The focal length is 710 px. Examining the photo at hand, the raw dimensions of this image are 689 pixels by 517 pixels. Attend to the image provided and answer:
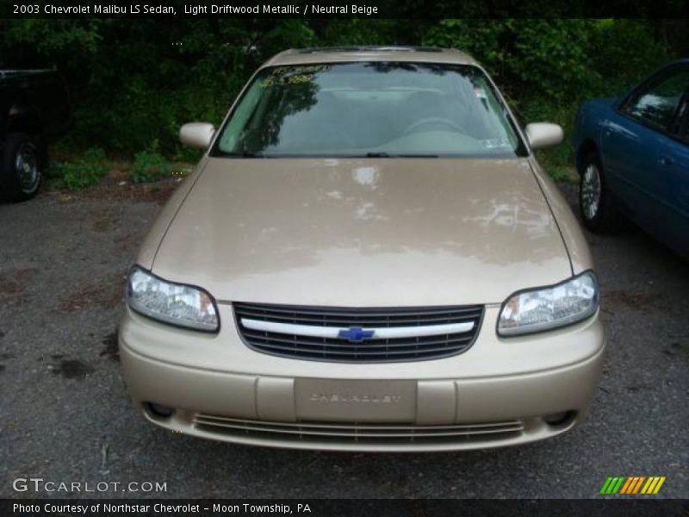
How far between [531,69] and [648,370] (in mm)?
5756

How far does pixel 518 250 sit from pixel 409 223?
17.4 inches

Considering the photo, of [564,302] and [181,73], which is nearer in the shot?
[564,302]

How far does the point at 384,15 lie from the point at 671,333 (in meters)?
6.42

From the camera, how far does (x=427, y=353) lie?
2402 millimetres

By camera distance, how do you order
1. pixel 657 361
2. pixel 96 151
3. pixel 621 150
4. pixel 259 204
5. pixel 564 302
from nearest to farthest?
pixel 564 302 → pixel 259 204 → pixel 657 361 → pixel 621 150 → pixel 96 151

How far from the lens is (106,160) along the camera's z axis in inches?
323

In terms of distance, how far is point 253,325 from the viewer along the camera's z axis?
2443 mm

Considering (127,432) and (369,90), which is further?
(369,90)

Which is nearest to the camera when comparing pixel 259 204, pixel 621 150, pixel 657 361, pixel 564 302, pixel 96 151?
pixel 564 302

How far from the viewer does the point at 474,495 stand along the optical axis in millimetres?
2713

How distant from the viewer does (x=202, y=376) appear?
242 centimetres

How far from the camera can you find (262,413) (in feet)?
7.91

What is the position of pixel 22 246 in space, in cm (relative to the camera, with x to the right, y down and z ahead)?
(-250, -9, 552)

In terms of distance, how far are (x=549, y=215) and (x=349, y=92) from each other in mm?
1459

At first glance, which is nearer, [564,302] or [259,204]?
[564,302]

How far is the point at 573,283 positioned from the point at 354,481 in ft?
3.73

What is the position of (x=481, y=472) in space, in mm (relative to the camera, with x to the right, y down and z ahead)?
(546, 857, 2842)

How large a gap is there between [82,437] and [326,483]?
111 centimetres

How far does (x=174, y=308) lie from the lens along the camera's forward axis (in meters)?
2.54

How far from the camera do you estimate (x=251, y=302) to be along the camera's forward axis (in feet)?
8.02

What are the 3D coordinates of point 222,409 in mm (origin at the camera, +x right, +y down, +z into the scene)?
(-420, 521, 2445)

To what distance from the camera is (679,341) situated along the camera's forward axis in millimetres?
3936
